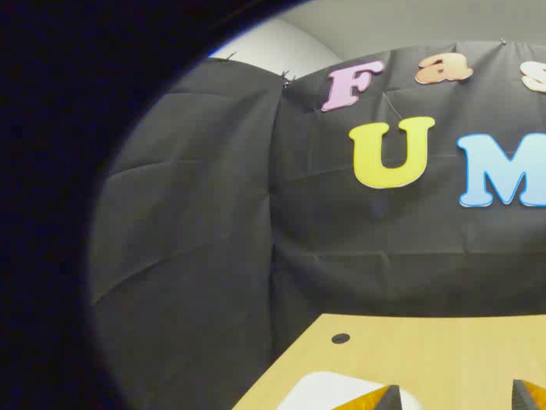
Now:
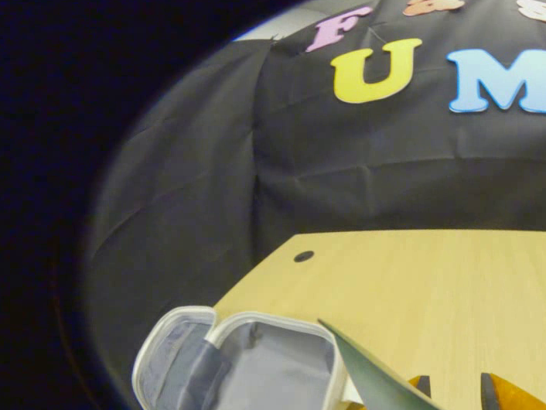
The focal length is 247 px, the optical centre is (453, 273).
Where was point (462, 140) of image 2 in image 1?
[471, 235]
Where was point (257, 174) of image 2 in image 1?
[275, 244]
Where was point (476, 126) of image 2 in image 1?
[482, 220]
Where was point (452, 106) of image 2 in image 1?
[462, 200]
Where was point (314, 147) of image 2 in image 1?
[339, 224]
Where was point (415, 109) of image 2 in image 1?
[429, 199]
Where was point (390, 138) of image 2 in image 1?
[409, 225]
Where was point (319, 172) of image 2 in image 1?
[344, 248]
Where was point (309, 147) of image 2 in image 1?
[334, 223]
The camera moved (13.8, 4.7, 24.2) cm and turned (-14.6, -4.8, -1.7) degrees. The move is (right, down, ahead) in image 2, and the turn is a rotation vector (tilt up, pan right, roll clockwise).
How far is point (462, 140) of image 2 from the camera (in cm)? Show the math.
Match in image 1: (471, 235)
Lens distortion: too large to triangulate
Estimated depth ≈ 75.8 cm
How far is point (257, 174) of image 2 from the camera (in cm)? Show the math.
Match in image 1: (275, 244)
Lens distortion: too large to triangulate
Estimated depth ≈ 89.4 cm
